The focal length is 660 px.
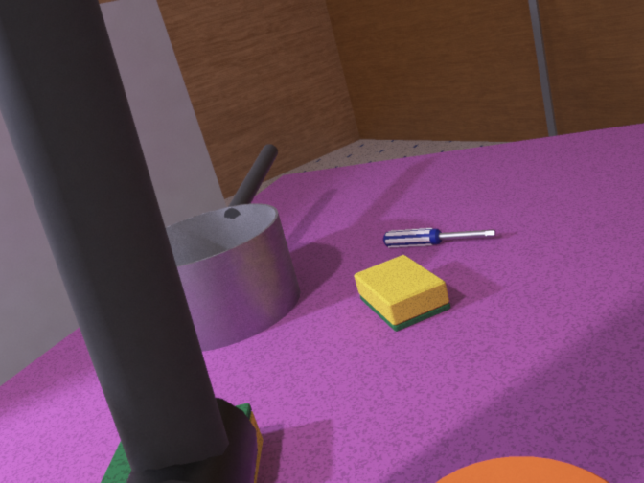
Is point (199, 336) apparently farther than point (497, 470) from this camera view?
Yes

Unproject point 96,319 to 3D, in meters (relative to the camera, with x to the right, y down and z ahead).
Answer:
(-0.091, 0.032, 0.271)

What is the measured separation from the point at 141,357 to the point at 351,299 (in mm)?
423

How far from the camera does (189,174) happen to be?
1.279 meters

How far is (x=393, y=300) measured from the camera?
0.591m

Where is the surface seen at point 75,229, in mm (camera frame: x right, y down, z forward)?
(-94, -5, 256)

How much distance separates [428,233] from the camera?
0.750 meters

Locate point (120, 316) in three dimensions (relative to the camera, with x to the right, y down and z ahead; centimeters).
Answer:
(-8.1, 3.0, 27.0)

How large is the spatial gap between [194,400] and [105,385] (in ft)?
0.124

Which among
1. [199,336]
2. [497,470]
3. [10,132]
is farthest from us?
[199,336]

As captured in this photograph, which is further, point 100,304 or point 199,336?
point 199,336

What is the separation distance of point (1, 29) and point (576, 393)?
1.322ft

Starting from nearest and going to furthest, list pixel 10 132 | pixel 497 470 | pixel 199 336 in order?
pixel 497 470
pixel 10 132
pixel 199 336

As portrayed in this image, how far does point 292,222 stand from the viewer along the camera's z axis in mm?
980

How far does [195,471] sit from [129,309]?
0.081 m

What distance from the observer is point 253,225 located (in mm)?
780

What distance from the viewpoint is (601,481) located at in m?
0.204

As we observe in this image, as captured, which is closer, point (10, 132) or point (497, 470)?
point (497, 470)

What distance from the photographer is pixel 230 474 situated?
0.303 m

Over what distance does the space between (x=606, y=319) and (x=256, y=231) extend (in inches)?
16.02

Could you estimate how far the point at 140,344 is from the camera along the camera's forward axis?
27.4 cm

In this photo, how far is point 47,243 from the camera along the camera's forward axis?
0.986 m

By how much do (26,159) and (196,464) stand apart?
149 millimetres
